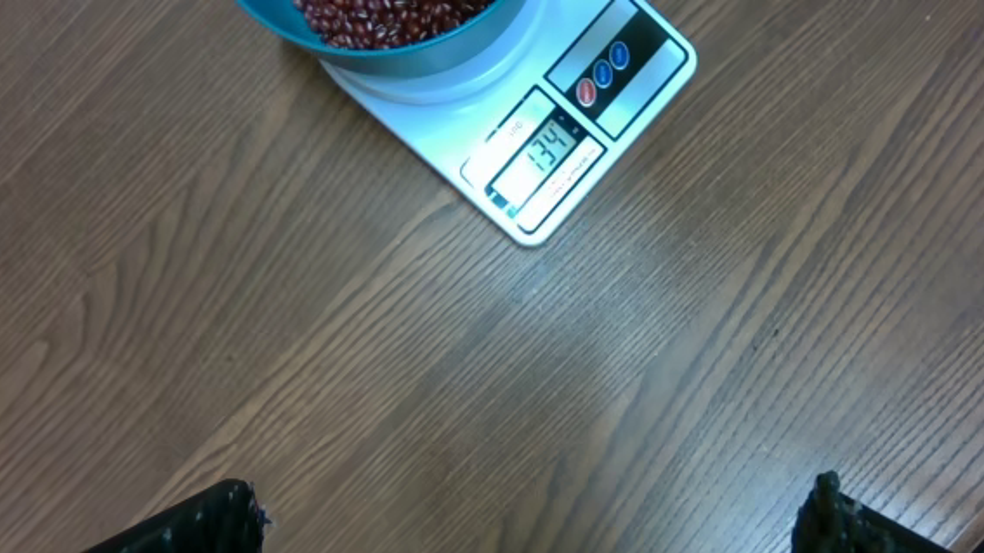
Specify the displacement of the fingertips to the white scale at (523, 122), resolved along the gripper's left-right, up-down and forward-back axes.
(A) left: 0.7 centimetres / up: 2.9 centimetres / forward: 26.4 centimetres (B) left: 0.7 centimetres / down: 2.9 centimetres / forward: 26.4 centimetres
A
